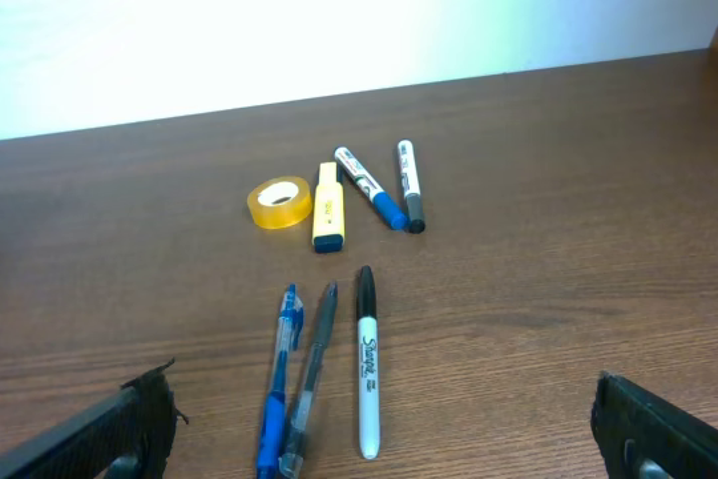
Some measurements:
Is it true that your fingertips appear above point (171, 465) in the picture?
yes
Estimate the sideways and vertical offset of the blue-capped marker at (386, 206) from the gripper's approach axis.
3 mm to the left / 59 mm down
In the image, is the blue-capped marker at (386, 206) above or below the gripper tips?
above
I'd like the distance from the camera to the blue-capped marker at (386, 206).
371 mm
